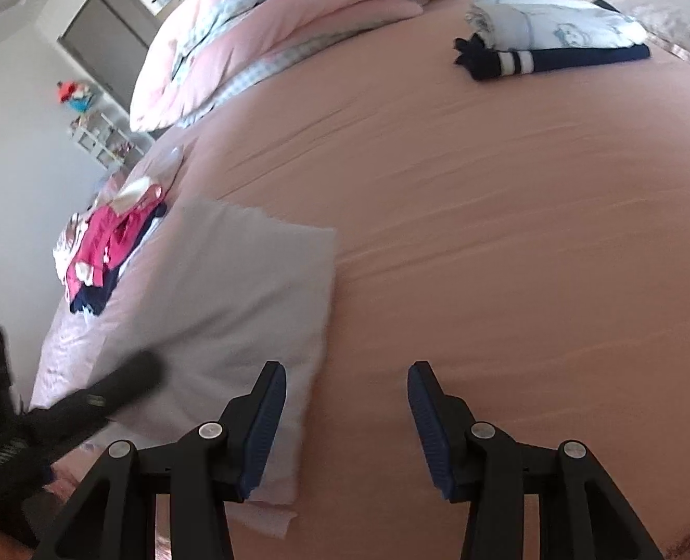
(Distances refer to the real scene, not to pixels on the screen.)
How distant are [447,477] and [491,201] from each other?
14.8 centimetres

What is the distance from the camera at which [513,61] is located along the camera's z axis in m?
0.21

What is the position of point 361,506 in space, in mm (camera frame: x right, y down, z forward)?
(7, 97, 113)

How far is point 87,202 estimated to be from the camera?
1.76m

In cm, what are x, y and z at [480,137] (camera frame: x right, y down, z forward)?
(9.6, -10.3, 19.9)

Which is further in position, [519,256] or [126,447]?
[519,256]

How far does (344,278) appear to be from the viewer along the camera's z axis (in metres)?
0.19

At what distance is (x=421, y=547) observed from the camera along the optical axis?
91 millimetres

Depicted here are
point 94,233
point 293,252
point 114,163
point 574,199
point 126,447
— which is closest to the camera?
point 126,447

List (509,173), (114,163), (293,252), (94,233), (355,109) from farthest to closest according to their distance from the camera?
(114,163) > (94,233) > (355,109) > (293,252) > (509,173)

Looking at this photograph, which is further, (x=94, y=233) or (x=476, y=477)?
(x=94, y=233)

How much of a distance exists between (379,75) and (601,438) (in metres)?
0.42

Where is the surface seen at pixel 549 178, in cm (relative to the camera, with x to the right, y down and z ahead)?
(11.8, -6.0, 15.2)

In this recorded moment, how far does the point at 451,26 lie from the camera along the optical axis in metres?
0.36

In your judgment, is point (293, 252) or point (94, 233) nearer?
point (293, 252)

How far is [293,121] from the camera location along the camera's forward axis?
38.9 centimetres

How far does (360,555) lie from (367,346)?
4.01 inches

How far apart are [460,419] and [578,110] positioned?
23.1cm

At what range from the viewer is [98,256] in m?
0.42

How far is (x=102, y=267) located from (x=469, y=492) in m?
0.57

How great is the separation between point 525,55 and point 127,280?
0.58m

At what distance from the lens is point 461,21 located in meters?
0.36

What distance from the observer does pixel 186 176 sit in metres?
0.53
